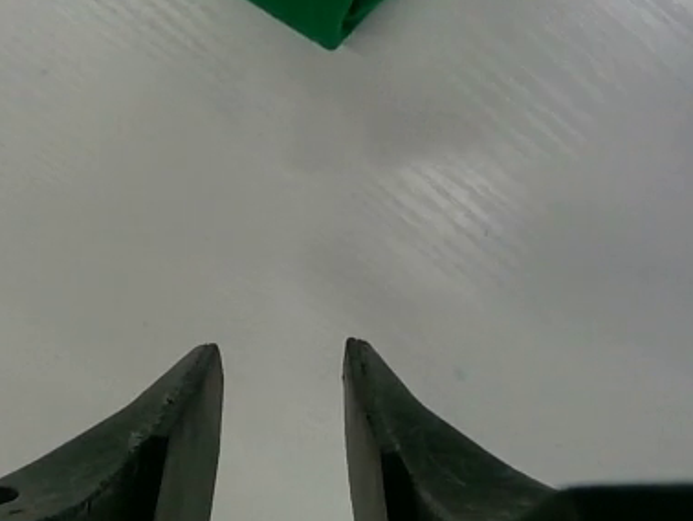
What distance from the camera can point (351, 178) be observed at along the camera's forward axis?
0.190 metres

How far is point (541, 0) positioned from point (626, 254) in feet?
0.228

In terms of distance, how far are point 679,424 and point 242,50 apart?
164 millimetres

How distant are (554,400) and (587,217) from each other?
6.2 cm

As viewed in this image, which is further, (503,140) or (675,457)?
(675,457)

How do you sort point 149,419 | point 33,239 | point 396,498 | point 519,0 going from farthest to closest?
1. point 33,239
2. point 519,0
3. point 149,419
4. point 396,498

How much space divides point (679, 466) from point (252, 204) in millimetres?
153

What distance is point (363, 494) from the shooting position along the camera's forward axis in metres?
0.109

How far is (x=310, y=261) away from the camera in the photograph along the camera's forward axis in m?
0.205

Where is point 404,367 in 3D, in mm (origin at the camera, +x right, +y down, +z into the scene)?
(17, 32, 220)

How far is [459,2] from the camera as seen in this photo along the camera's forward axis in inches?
6.45

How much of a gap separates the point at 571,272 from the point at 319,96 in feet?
0.266

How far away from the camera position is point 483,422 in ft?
0.747

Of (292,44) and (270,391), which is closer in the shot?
(292,44)

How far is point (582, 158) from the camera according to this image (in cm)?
18.0

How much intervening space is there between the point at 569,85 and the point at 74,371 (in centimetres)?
17.7

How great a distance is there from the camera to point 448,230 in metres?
0.194

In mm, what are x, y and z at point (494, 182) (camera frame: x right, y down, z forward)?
(37, -20, 186)

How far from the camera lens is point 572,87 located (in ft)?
0.560

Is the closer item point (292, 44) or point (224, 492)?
point (292, 44)

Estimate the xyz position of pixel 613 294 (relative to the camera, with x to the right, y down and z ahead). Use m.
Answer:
(0.072, 0.009, 0.198)

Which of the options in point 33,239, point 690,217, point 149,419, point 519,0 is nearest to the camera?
point 149,419

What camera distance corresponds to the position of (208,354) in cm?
13.9
